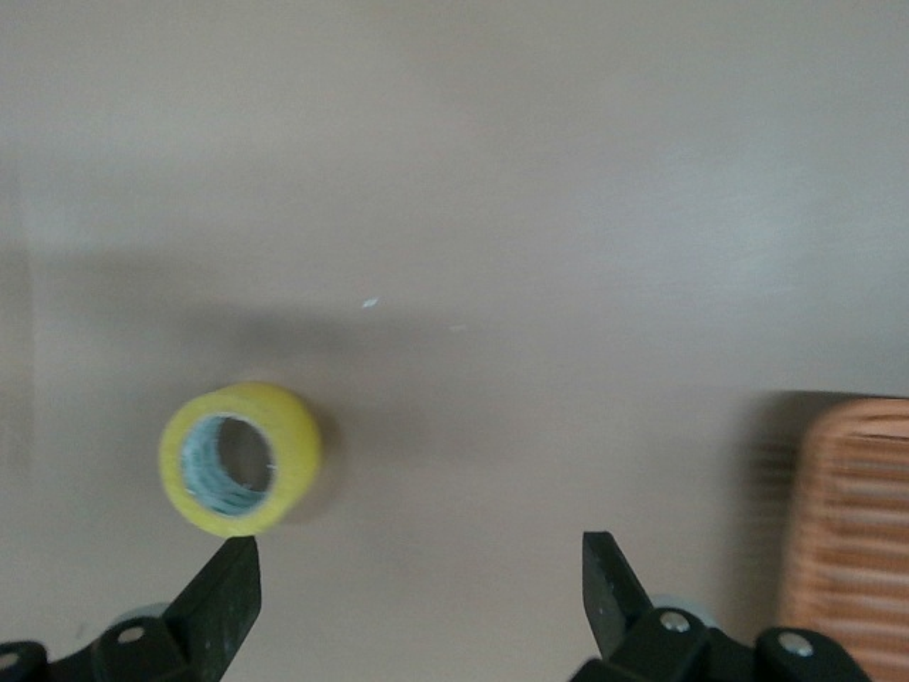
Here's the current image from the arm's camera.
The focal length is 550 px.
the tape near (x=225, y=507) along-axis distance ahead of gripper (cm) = 23.4
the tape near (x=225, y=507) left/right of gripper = left
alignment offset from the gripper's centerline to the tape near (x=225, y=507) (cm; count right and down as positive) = (-16.0, 9.0)
